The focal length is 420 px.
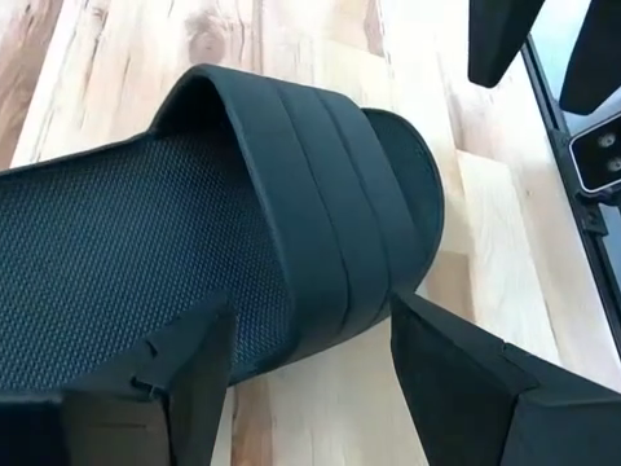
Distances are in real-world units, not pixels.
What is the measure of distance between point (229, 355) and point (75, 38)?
0.175 metres

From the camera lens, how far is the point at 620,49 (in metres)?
0.131

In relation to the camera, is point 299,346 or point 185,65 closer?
point 299,346

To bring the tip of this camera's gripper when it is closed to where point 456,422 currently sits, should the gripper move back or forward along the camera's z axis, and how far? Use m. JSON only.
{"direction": "back", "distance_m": 0.037}

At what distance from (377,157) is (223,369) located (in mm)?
101

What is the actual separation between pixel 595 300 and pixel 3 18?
365 mm

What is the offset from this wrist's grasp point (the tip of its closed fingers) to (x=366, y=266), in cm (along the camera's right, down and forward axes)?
(1.6, -0.9, 2.8)

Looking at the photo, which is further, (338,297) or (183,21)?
(183,21)

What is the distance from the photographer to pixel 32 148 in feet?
0.524

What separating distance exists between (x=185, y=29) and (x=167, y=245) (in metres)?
0.133

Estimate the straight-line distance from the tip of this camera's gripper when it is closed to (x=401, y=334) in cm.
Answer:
2.4

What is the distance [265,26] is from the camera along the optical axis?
24.4 cm

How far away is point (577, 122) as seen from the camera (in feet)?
1.095

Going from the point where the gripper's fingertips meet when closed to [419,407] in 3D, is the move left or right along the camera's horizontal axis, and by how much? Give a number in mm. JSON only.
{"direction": "right", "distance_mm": 20}

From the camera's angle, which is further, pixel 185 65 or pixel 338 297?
pixel 185 65

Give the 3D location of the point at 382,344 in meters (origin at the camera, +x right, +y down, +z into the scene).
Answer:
(0.033, 0.053, 0.201)

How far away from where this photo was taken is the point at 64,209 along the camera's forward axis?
0.451 ft

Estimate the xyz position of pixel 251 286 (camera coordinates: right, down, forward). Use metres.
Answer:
(-0.021, 0.019, 0.150)

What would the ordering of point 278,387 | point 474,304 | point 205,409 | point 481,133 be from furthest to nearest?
point 481,133, point 474,304, point 278,387, point 205,409

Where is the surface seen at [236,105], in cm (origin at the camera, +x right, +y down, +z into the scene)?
(-2.2, -3.8, 12.4)

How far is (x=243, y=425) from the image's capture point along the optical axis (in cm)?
15.9

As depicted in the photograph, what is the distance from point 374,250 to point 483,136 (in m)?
0.196

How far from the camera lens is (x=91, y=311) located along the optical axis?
0.128m

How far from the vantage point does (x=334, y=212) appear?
0.134m

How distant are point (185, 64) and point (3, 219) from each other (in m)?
0.120

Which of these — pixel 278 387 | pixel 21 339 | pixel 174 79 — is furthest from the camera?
pixel 174 79

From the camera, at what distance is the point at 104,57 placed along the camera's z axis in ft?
0.620
